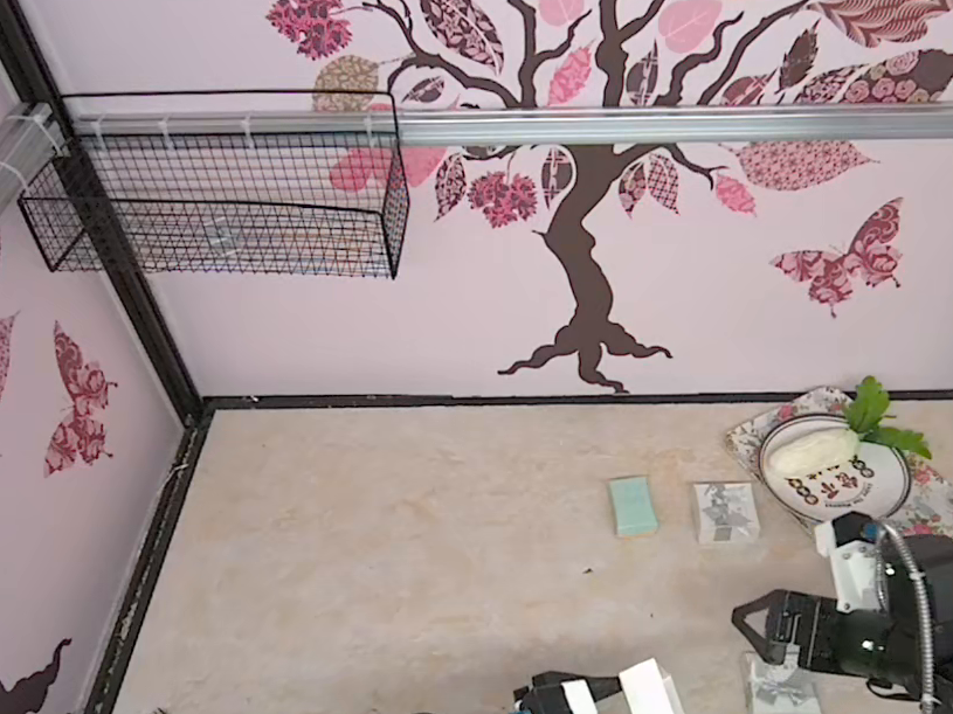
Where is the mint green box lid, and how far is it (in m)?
(633, 511), 1.074 m
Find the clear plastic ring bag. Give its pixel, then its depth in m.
(726, 513), 1.056 m
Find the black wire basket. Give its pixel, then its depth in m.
(255, 184), 0.969 m
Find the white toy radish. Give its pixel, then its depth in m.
(867, 416), 1.161 m
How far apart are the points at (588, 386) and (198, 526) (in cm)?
56.6
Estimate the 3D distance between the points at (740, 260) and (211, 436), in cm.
77.2
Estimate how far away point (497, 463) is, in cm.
116.6
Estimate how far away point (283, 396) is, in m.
1.271
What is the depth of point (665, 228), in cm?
107.3
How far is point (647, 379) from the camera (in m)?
1.238
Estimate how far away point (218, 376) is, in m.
1.289
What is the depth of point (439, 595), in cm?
102.9
